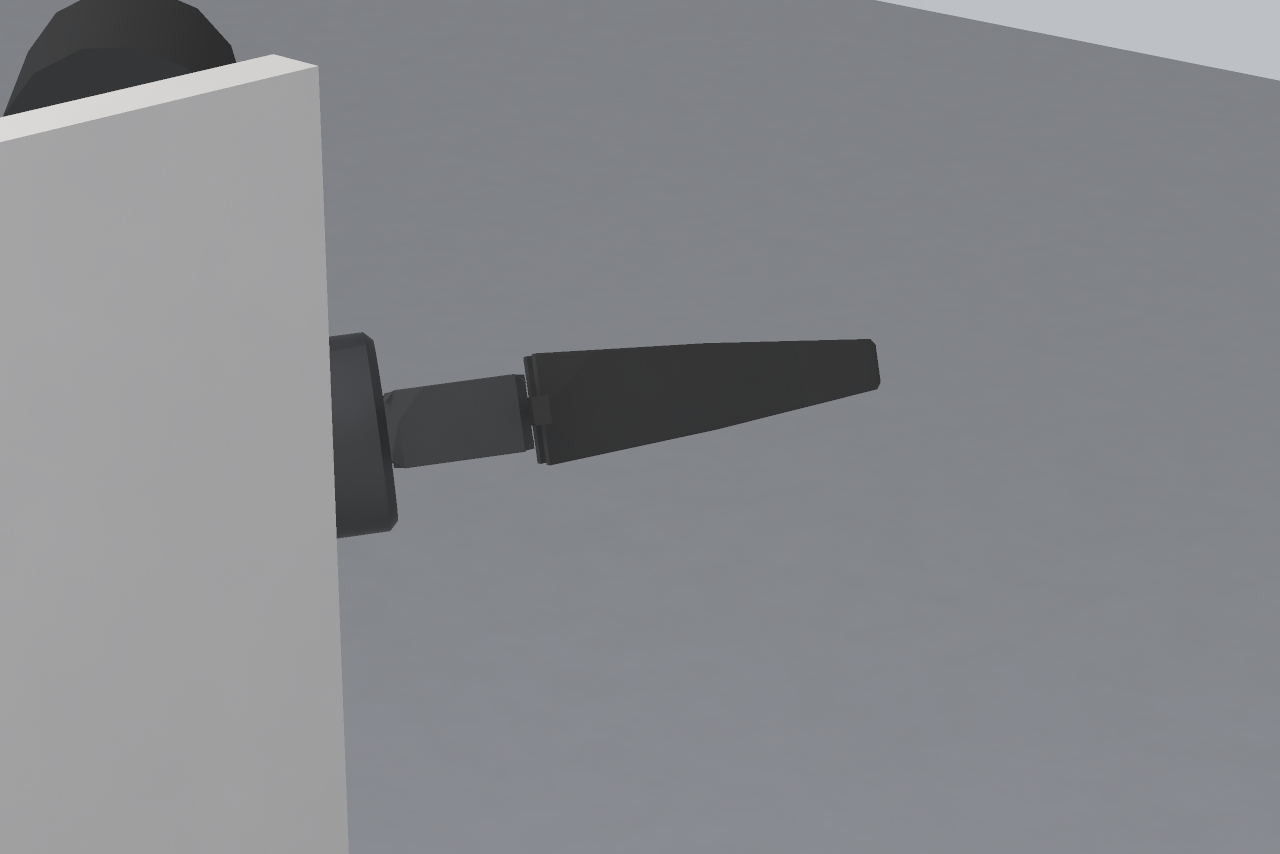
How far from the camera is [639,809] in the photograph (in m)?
2.672

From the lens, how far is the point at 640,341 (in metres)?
3.926

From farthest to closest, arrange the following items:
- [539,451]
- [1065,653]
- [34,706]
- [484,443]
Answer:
[1065,653] > [539,451] > [484,443] > [34,706]

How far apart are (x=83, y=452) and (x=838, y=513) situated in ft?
8.661

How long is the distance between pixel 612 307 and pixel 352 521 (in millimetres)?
3189

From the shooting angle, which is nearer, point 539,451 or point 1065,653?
point 539,451

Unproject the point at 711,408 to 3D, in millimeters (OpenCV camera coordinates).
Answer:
(24, -6, 893)

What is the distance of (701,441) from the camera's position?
3.570 m

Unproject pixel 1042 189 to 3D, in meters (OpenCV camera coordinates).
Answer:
(0.701, -0.414, 4.650)

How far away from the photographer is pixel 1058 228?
4445mm

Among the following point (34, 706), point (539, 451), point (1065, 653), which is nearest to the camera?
point (34, 706)

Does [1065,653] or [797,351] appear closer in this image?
[797,351]

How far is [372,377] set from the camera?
87.3 centimetres

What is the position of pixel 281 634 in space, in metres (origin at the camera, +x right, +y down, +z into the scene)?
(-0.111, 0.064, 0.824)

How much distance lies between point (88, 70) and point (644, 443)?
0.715ft

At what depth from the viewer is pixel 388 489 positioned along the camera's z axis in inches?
34.45

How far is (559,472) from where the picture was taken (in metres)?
3.468

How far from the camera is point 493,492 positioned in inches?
134.11

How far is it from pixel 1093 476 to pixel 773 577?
53.2 centimetres

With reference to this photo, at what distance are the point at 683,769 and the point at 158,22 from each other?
1.969 metres

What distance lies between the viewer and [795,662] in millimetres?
2973

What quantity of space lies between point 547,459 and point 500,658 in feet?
6.907
